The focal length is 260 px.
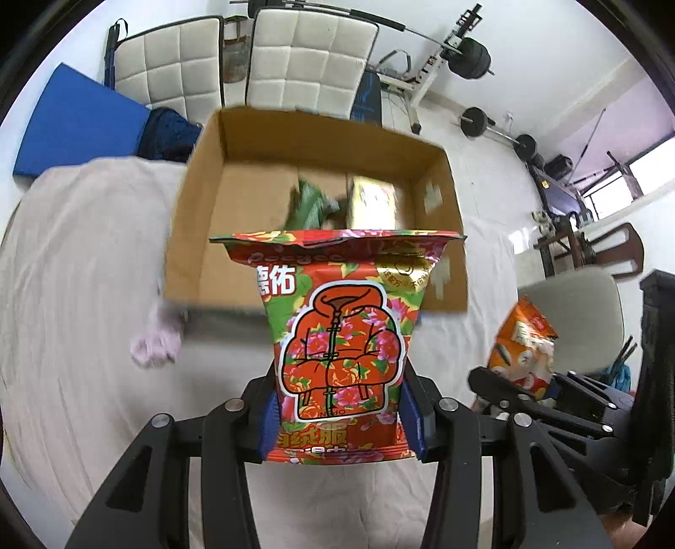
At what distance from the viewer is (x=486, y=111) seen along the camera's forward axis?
1.678 meters

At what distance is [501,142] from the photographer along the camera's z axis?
1.940 meters

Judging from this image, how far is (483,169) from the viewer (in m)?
1.672

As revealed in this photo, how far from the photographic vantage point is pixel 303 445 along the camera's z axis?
0.294 feet

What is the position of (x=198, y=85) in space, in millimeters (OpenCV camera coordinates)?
(-456, -651, 551)

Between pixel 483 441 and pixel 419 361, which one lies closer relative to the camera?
pixel 483 441

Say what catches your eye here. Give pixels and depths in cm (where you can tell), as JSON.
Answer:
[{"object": "open cardboard box", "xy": [198, 199], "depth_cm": 27.6}, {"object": "red floral snack bag", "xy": [342, 338], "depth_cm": 8.9}, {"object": "cloth-covered tabletop", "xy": [76, 296]}, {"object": "pink cloth", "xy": [154, 349], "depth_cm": 26.2}]

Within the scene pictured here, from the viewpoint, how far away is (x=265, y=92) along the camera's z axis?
699 mm

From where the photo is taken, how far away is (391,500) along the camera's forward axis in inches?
11.33

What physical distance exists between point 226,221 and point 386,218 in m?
0.218

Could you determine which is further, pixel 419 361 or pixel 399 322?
pixel 419 361

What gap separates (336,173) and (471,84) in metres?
2.144

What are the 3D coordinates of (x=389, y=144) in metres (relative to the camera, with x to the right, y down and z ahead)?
(0.074, -0.209, 0.334)

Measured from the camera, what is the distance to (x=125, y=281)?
26.8 centimetres

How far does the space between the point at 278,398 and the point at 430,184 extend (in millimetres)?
369

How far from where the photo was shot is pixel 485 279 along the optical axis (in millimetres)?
434

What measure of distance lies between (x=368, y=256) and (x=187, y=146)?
0.830 meters

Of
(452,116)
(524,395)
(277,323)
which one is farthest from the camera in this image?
(452,116)
